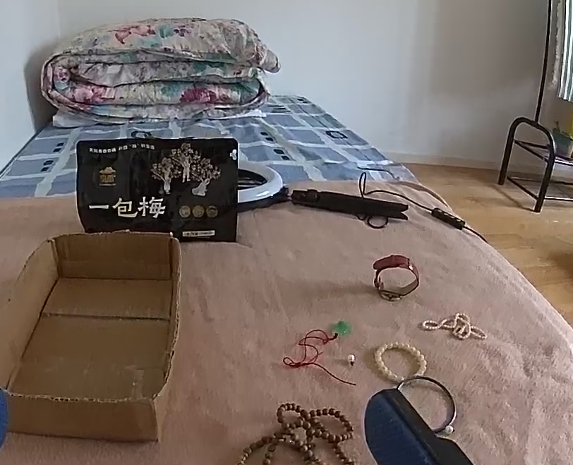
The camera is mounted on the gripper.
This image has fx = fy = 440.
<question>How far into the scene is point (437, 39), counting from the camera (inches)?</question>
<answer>Its depth is about 75.9 inches.</answer>
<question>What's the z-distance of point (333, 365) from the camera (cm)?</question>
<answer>Its depth is about 43.9 centimetres.</answer>
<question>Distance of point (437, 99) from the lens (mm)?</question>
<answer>Roughly 2077 millimetres from the viewpoint.</answer>
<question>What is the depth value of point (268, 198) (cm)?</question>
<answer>I'd estimate 76.2 centimetres.</answer>
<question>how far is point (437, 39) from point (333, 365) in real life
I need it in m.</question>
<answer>About 1.983 metres apart.</answer>
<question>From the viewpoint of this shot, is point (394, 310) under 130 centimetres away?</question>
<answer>yes</answer>
